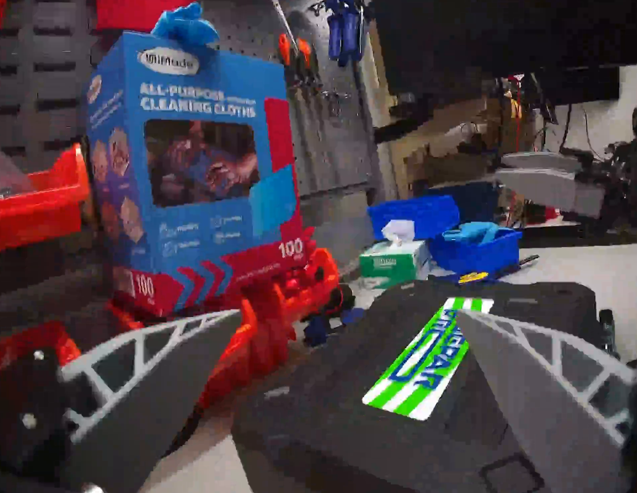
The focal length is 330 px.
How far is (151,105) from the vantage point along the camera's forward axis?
0.254m

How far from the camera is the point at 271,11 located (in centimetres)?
59.3

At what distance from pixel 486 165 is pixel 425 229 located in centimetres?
68.6

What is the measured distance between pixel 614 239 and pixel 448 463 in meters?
0.871

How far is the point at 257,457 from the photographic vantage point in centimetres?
18.6

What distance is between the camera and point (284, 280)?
381 mm

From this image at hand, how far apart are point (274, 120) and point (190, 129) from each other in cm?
10.4

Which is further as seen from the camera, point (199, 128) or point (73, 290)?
point (73, 290)

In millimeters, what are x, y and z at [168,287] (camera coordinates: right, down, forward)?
(-127, 36, 276)

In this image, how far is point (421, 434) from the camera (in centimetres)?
15.5

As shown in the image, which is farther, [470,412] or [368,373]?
[368,373]

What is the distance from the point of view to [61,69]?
34.9 cm

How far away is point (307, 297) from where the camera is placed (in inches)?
15.82

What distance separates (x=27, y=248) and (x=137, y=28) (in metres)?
0.316

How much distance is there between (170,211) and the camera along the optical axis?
27.4 cm

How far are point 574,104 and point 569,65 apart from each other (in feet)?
5.697

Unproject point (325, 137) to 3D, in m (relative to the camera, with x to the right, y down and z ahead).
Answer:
(0.013, -0.233, 0.683)

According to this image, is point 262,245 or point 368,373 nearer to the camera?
point 368,373

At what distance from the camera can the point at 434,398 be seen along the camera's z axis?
17.7cm

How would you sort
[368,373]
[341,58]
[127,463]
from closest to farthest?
[127,463]
[368,373]
[341,58]

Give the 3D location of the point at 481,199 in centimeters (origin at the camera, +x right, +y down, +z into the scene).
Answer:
(48.8, -13.8, 91.6)

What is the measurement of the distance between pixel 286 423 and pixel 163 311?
0.150 meters

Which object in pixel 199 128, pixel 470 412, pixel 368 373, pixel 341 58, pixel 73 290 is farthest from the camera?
pixel 341 58
